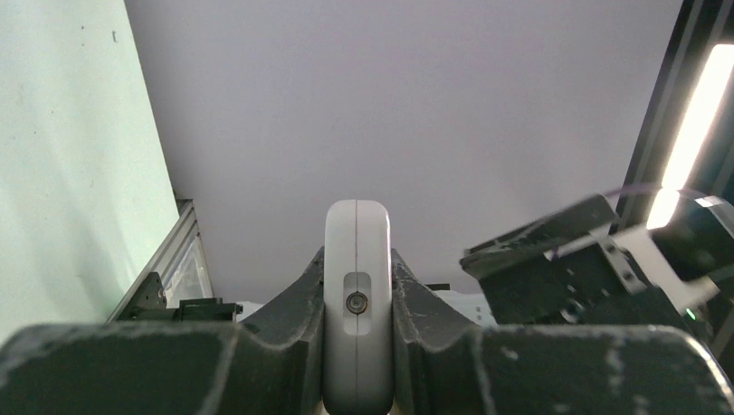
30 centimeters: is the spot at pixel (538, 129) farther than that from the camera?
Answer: yep
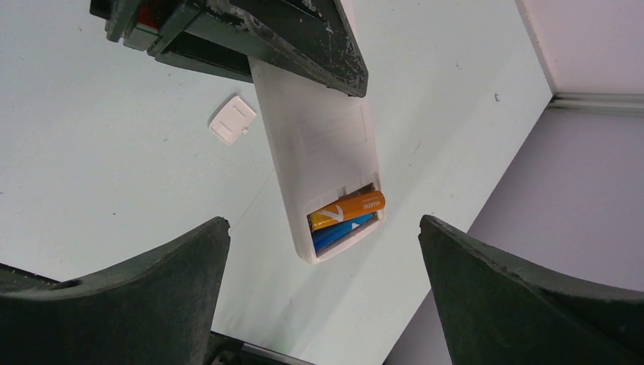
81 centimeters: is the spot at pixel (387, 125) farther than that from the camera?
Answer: nope
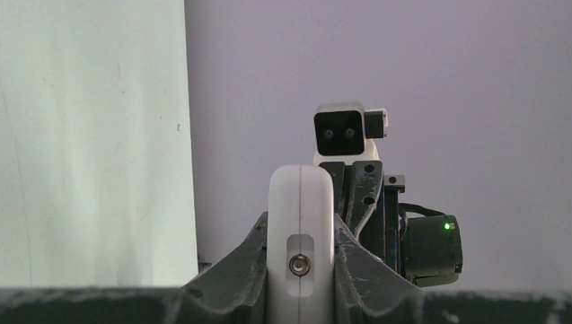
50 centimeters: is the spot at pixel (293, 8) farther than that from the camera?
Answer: yep
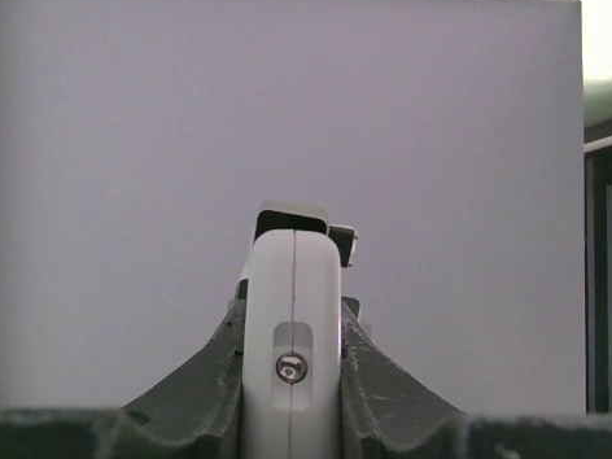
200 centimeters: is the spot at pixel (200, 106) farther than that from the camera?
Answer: nope
